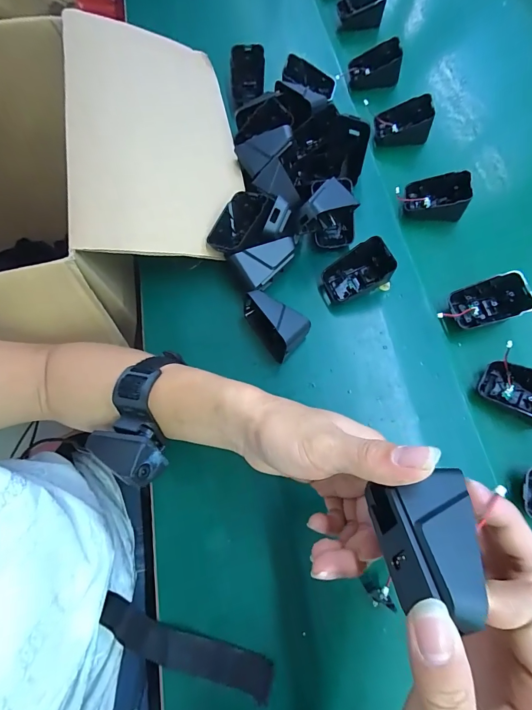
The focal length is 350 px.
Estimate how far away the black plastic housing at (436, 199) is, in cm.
39.5
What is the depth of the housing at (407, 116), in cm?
43.4
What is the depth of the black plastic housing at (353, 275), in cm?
35.4
